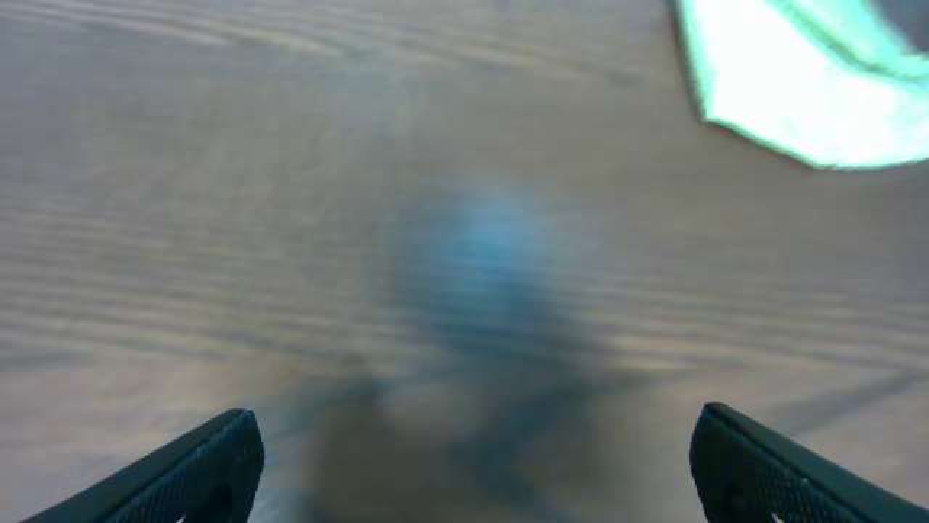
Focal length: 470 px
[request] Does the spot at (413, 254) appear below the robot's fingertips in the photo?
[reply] No.
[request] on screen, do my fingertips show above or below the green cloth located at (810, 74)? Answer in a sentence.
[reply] In the photo, the fingertips are below the green cloth located at (810, 74).
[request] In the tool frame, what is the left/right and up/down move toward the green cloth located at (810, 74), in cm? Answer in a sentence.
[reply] You'd move 22.0 cm to the right and 4.8 cm up.
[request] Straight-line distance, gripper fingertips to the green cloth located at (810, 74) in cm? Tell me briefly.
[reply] 33.8 cm, roughly.
